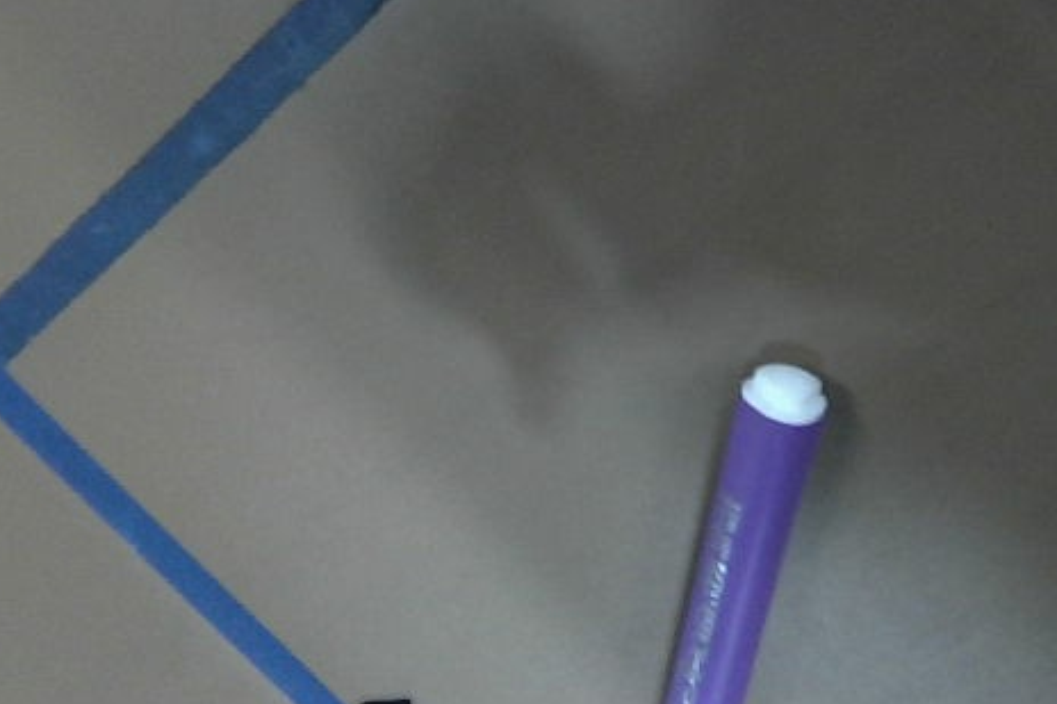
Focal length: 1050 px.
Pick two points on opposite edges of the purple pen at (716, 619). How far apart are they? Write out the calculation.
Physical size: about 1.5 cm
Edge pixels: (687, 612), (760, 631)
Size in pixels = sqrt((760 - 687)^2 + (631 - 612)^2) = 75 px
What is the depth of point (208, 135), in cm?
19.1
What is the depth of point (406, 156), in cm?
18.8
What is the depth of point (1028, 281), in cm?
18.2
